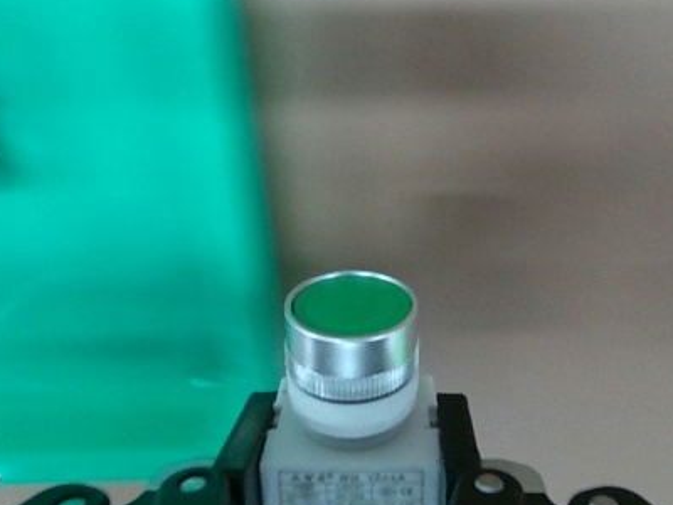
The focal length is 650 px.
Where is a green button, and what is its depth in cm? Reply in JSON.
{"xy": [345, 303], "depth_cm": 13.8}
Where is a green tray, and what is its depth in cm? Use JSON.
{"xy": [68, 324], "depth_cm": 26.3}
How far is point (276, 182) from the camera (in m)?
0.237
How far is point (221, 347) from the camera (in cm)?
26.5
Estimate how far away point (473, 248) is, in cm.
24.7
